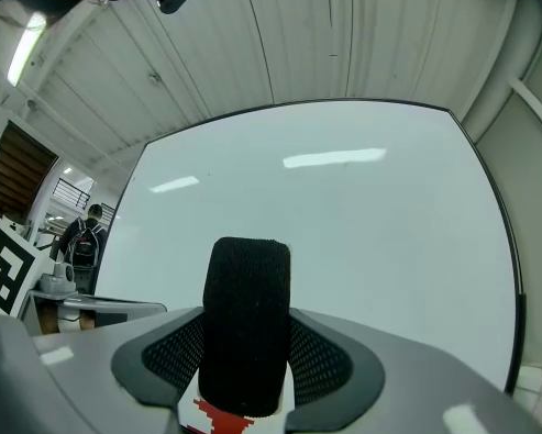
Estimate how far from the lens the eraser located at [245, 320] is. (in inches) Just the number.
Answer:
3
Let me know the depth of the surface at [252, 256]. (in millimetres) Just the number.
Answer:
95
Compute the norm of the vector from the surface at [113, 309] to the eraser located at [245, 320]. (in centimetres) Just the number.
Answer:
12
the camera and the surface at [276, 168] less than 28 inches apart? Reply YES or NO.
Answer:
YES
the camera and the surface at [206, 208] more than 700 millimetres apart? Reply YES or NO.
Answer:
NO
